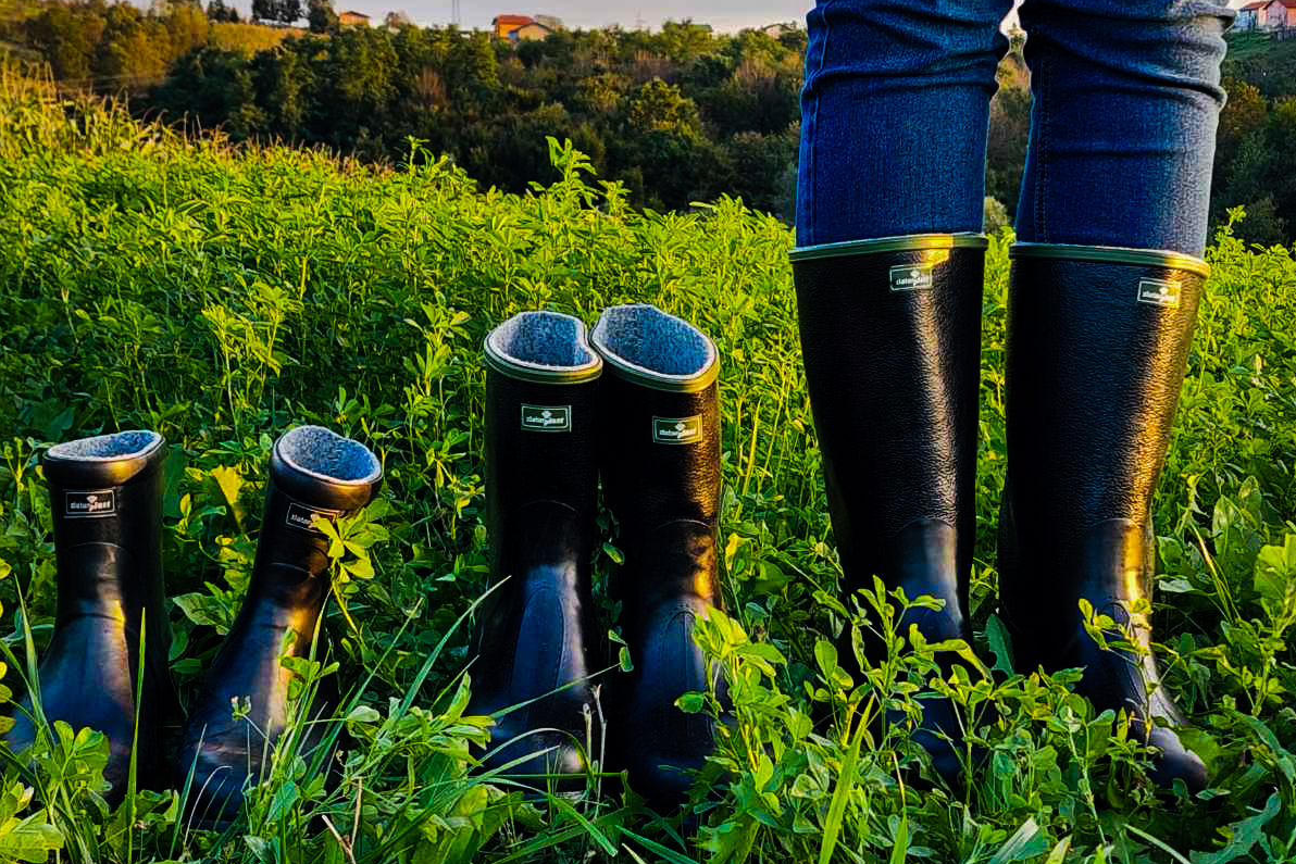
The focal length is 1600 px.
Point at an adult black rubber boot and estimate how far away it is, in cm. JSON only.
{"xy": [900, 427], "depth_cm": 110.4}
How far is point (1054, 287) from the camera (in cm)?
110.0
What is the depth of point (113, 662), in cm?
108.5
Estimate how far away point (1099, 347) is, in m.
1.09
